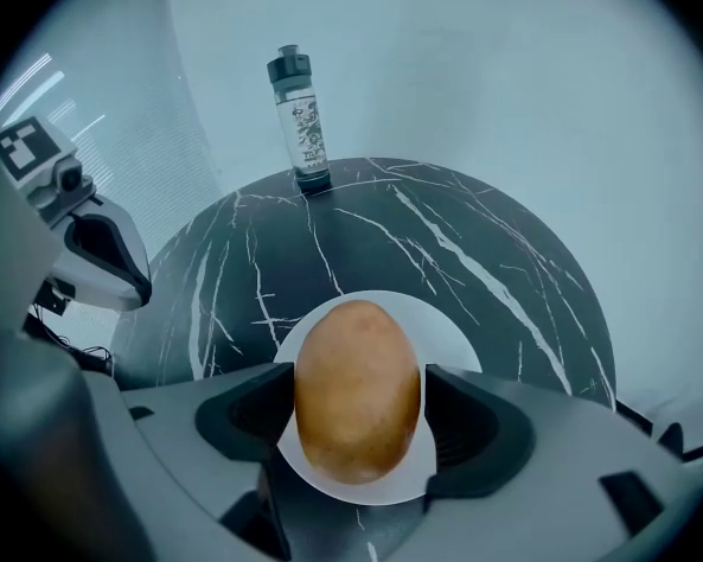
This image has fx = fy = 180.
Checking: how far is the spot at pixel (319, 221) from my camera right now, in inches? About 10.3 inches
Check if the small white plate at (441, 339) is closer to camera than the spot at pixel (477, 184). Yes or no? Yes
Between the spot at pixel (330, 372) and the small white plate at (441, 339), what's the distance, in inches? About 4.0 inches
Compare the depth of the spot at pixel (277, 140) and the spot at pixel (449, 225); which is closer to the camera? The spot at pixel (449, 225)
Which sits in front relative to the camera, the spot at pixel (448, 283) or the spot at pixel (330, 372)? The spot at pixel (330, 372)
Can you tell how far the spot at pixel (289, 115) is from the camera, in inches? About 9.0 inches
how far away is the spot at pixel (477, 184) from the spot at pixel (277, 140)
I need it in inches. About 35.0 inches
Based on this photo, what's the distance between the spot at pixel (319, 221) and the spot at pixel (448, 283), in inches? About 7.8 inches
